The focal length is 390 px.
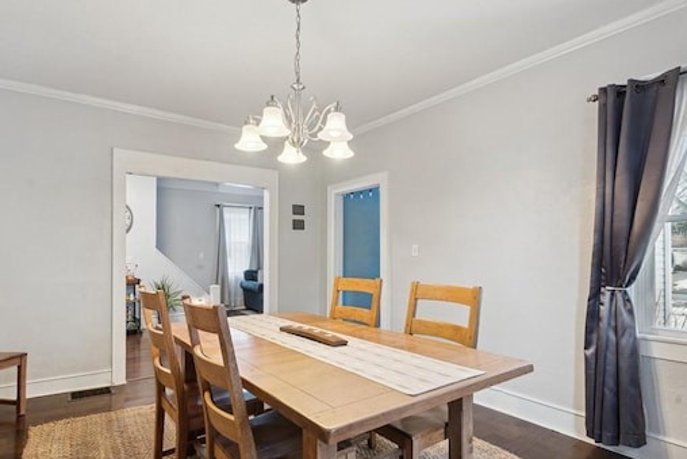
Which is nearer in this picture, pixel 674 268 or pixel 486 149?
pixel 674 268

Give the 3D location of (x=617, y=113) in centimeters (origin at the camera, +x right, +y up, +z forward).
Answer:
(145, 61, 225)

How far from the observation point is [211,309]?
46.3 inches

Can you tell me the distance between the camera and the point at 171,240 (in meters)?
6.84

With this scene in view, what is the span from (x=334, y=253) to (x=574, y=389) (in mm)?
2621

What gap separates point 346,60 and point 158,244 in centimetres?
535

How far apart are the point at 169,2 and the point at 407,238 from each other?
2496 mm

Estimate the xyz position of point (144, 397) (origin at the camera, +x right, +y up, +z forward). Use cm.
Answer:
(-157, -132, 289)

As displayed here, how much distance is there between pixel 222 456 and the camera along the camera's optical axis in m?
1.32

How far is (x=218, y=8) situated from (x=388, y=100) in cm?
170

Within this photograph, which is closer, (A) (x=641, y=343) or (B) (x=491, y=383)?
(B) (x=491, y=383)

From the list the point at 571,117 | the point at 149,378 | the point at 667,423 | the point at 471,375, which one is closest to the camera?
the point at 471,375

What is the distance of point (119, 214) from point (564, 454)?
3.60m

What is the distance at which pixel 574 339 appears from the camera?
2487 millimetres

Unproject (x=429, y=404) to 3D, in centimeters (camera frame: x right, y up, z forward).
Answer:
(25, -53, 117)

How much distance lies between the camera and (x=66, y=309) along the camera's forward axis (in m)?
2.97

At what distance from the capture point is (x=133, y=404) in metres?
2.75

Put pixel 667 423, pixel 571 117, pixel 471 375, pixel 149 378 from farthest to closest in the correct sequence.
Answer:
1. pixel 149 378
2. pixel 571 117
3. pixel 667 423
4. pixel 471 375

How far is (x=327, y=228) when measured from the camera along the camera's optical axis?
4519 millimetres

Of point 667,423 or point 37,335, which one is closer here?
point 667,423

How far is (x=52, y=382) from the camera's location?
2.86m

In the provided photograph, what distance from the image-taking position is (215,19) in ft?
7.09

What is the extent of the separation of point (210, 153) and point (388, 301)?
225 cm
